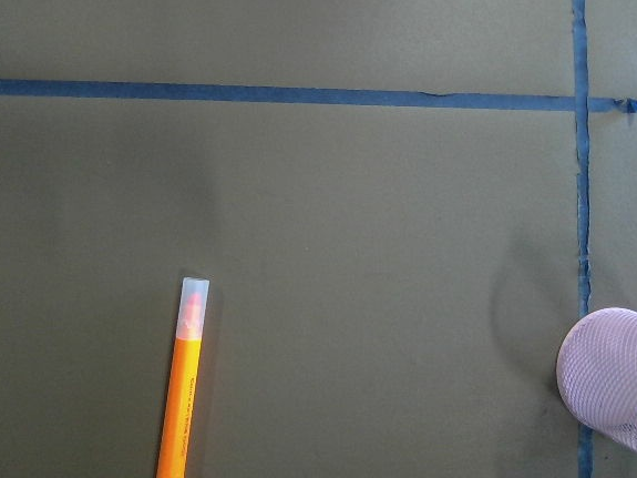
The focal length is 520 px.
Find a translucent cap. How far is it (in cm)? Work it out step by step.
Location: (194, 292)
Edges: (188, 340), (196, 278)
Size in pixels = sqrt((196 - 188)^2 + (340 - 278)^2) = 63 px
Physical size: about 3.7 cm
Depth = focal length * physical size / size in pixels = 520 * 3.7 / 63 = 30.5 cm
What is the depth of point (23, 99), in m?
0.315
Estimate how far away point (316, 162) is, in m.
0.331
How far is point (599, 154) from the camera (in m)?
0.349
